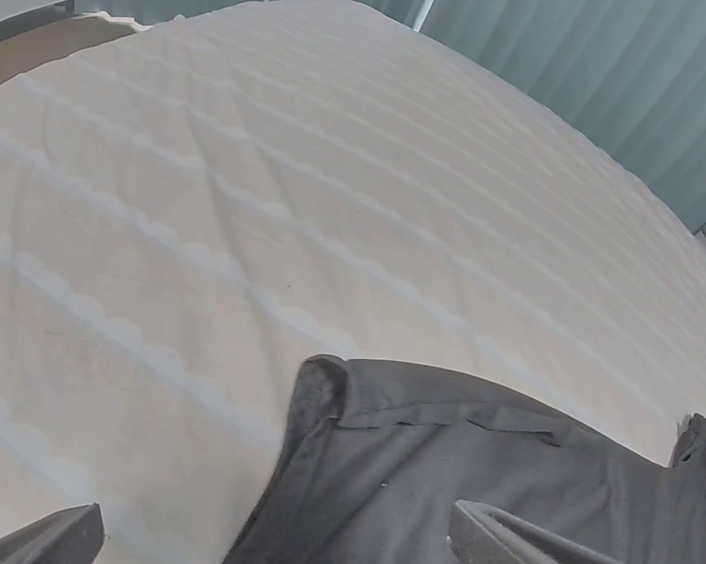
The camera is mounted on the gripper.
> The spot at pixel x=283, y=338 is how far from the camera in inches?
8.8 inches
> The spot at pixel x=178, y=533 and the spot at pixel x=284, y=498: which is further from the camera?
the spot at pixel x=284, y=498
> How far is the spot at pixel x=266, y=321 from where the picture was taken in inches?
8.9 inches
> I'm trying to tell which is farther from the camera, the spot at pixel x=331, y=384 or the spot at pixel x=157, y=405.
the spot at pixel x=331, y=384
